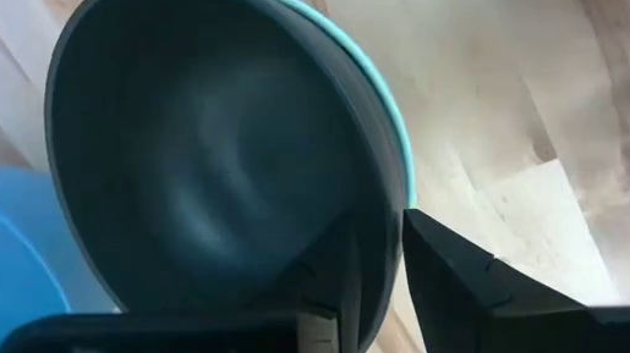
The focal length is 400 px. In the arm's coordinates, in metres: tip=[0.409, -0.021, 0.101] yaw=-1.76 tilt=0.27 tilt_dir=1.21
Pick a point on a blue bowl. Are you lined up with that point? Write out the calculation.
Blue bowl: pixel (29, 282)
Going straight down, the gripper lands at: (392, 223)
Error right in the image ≈ -0.264 m
Error up in the image ≈ -0.118 m
Image right, in the arm's axes = (cos(yaw), sin(yaw)) = (cos(-1.76), sin(-1.76)) = (-0.188, -0.982)
Image up, in the arm's axes = (-sin(yaw), cos(yaw)) = (0.982, -0.188)
Move = error right × image right + error up × image up = -0.264 × (-0.188, -0.982) + (-0.118) × (0.982, -0.188) = (-0.066, 0.281) m
Goal = tip + move = (0.409, -0.021) + (-0.066, 0.281) = (0.343, 0.260) m
Length of the move = √((-0.066)² + 0.281²) = 0.289 m
Lined up (within 0.02 m)? 0.289 ≥ 0.02, so no
